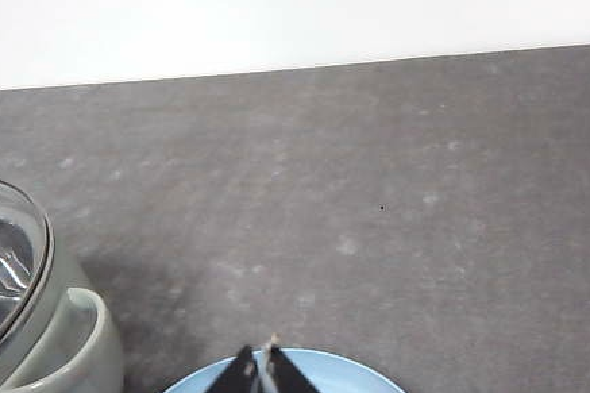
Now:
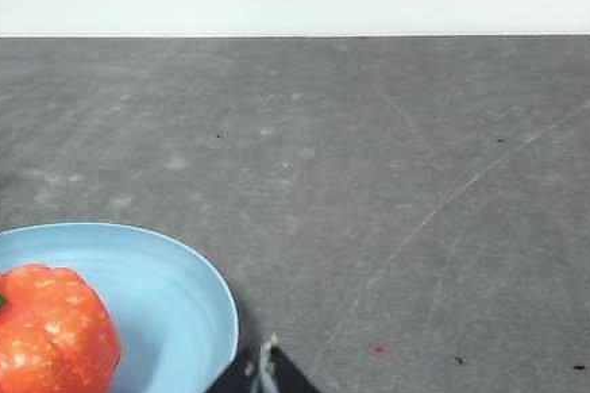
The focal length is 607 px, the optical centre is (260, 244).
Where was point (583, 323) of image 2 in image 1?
out of view
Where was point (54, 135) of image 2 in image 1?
[226, 213]
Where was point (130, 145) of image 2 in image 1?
[299, 223]
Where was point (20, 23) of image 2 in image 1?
[164, 65]
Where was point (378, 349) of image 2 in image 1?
out of view
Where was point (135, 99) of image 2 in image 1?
[291, 159]
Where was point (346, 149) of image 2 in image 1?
[519, 222]
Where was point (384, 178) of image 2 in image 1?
[566, 264]
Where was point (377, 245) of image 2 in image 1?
[572, 357]
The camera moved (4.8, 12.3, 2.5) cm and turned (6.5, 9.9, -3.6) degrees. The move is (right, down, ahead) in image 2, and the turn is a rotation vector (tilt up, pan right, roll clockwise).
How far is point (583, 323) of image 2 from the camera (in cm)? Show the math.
In image 1: out of view, so can't triangulate
Depth ≈ 30.3 cm
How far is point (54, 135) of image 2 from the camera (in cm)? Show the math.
In image 1: (226, 213)
Lens distortion: small
Corrected for the turn = (226, 213) rotated by (-6.5, -9.9, 3.6) degrees = (118, 277)
Shift in y = 277 - 135 = 142 px
Pixels from centre = 277 - 244 = 33 px
Depth = (focal length * move down - pixels from centre * move ahead) / shift = (607 * 12.3 - 33 * 2.5) / 142 = (7466.1 - 82.5) / 142 = 7383.6 / 142 = 52.0 cm
